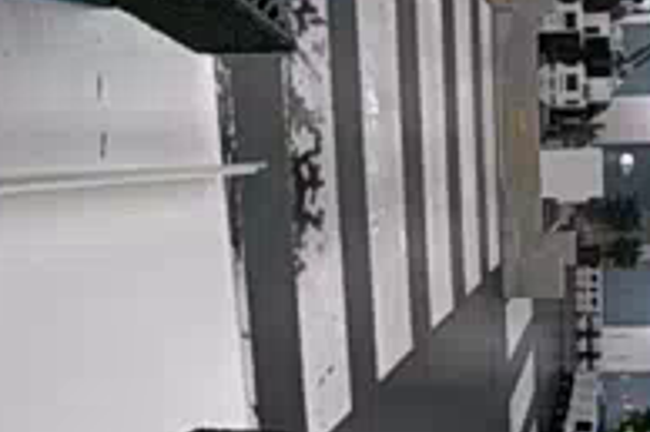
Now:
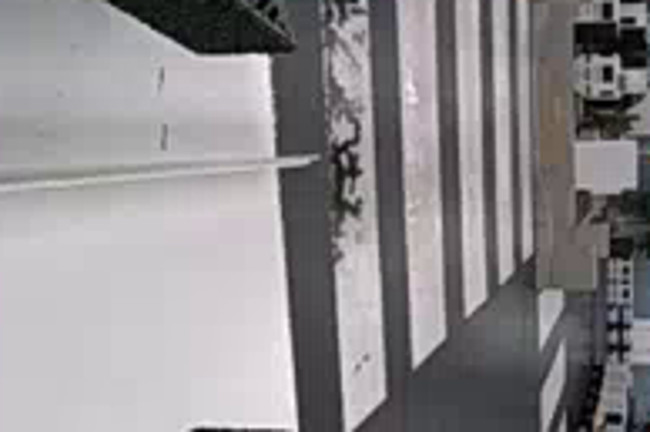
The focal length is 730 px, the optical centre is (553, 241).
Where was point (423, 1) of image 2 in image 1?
[384, 11]
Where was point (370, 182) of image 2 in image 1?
[331, 193]
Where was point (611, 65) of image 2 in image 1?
[575, 74]
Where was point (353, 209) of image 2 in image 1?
[314, 220]
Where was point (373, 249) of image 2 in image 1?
[336, 260]
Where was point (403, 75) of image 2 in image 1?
[364, 85]
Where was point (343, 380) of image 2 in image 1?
[306, 393]
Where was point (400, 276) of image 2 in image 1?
[364, 287]
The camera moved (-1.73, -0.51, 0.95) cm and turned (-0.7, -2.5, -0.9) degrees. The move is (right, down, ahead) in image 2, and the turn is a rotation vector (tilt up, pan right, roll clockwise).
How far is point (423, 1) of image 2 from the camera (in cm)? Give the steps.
Match in image 1: (384, 11)
Lens distortion: small
With the camera's turn undone = (384, 11) rotated by (0.7, 2.5, 0.9) degrees = (420, 1)
Disparity in x = 420 - 423 = -3 px, too small to triangulate
Estimated depth ~ 337.1 cm
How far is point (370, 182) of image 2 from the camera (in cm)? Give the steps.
Match in image 1: (331, 193)
Lens distortion: small
With the camera's turn undone = (331, 193) rotated by (0.7, 2.5, 0.9) degrees = (366, 181)
Disparity in x = 366 - 370 = -4 px, too small to triangulate
Estimated depth ~ 274.7 cm
